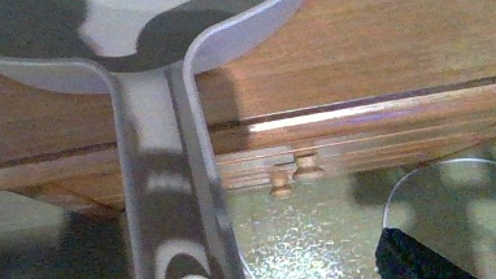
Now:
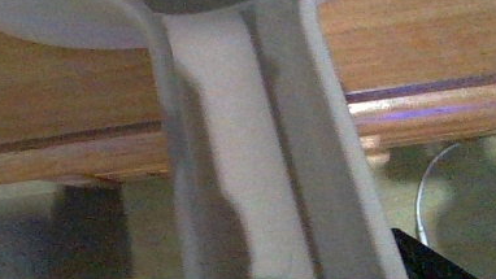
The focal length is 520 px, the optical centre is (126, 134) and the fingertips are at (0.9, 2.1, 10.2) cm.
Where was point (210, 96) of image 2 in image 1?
[145, 127]
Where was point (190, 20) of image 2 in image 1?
[134, 76]
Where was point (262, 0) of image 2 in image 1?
[175, 65]
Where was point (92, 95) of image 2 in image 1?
[84, 123]
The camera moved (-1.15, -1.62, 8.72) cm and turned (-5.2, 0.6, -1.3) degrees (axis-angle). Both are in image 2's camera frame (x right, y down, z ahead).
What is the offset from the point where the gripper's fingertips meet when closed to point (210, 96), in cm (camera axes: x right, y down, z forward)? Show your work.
In image 1: (145, 127)
Lens distortion: small
Without the rotation = (145, 127) rotated by (5.2, -0.6, 1.3) degrees = (140, 80)
Shift in x = 140 - 210 = -70 px
Pixels from centre = 140 - 126 = 14 px
Depth = (focal length * move right - pixels from centre * move ahead) / shift = (520 * (-1.15) - 14 * 8.72) / (-70) = (-598 - 122.08) / (-70) = -720.08 / (-70) = 10.3 cm
Right of the camera = (x - centre x) * depth / focal length = (210 - 126) * 10.3 / 520 = 1.7 cm
Down from the camera = (y - centre y) * depth / focal length = (96 - 134) * 10.3 / 520 = -0.8 cm
Offset = (right, down, depth) - fingertips = (1.7, -0.8, 10.3) - (0.9, 2.1, 10.2) = (0.8, -2.9, 0.1) cm
Is that point where the fingertips would close? no
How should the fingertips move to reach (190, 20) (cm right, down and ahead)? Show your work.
In image 1: (134, 76)
Lens distortion: small
Without the rotation = (134, 76) rotated by (5.2, -0.6, 1.3) degrees = (131, 28)
Shift in x = 131 - 190 = -59 px
Pixels from centre = 131 - 126 = 5 px
Depth = (focal length * move right - pixels from centre * move ahead) / shift = (520 * (-1.15) - 5 * 8.72) / (-59) = (-598 - 43.6) / (-59) = -641.6 / (-59) = 10.9 cm
Right of the camera = (x - centre x) * depth / focal length = (190 - 126) * 10.9 / 520 = 1.3 cm
Down from the camera = (y - centre y) * depth / focal length = (20 - 134) * 10.9 / 520 = -2.4 cm
Offset = (right, down, depth) - fingertips = (1.3, -2.4, 10.9) - (0.9, 2.1, 10.2) = (0.4, -4.5, 0.7) cm
Is that point where the fingertips would close? no
